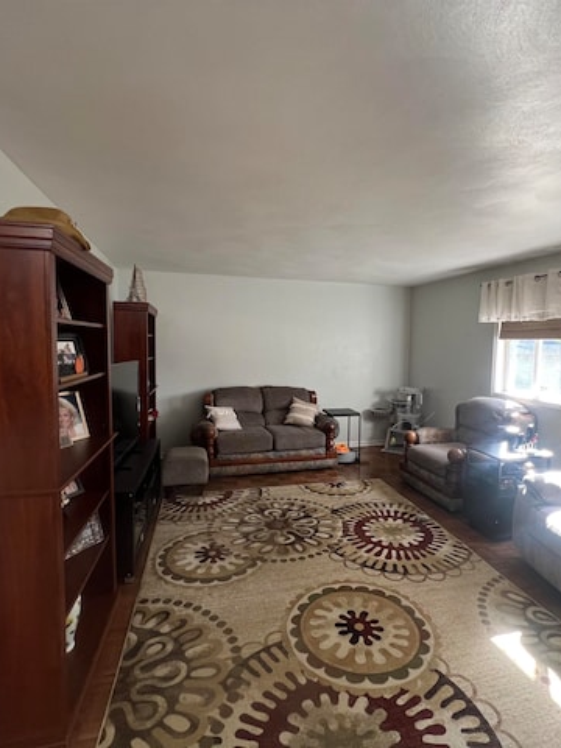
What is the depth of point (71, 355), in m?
1.91
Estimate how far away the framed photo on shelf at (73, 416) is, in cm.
198.4
